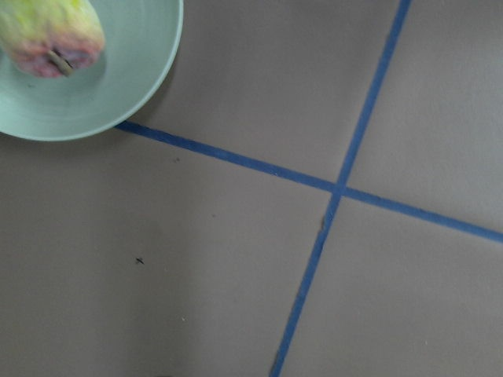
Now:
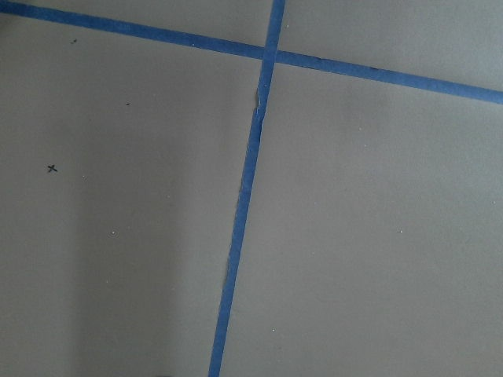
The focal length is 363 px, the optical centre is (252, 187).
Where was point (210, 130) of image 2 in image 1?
[279, 244]
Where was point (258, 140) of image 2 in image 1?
[318, 257]
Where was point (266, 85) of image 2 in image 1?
[332, 213]
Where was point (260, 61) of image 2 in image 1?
[330, 194]
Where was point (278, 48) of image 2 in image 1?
[346, 185]
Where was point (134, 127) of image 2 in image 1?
[216, 235]
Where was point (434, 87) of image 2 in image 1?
[469, 231]
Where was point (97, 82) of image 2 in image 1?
[191, 195]
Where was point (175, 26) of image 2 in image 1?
[264, 157]
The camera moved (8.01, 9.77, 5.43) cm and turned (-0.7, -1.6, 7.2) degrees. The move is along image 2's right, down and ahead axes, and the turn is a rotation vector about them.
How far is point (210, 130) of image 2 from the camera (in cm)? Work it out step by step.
Same point in image 1: (279, 244)
Lens distortion: small
With the camera's turn undone = (279, 244) rotated by (0.7, 1.6, -7.2) degrees = (296, 235)
Shift in y = 235 − 130 = 105 px
Pixels from centre = 235 − 187 = 48 px
Depth = (focal length × move down − pixels from centre × move ahead) / shift = (363 × 9.77 − 48 × 5.43) / 105 = (3546.51 − 260.64) / 105 = 3285.87 / 105 = 31.3 cm
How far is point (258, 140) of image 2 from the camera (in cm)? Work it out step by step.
Same point in image 1: (318, 257)
Lens distortion: small
With the camera's turn undone = (318, 257) rotated by (0.7, 1.6, -7.2) degrees = (336, 243)
Shift in y = 243 − 140 = 103 px
Pixels from centre = 243 − 187 = 56 px
Depth = (focal length × move down − pixels from centre × move ahead) / shift = (363 × 9.77 − 56 × 5.43) / 103 = (3546.51 − 304.08) / 103 = 3242.43 / 103 = 31.5 cm
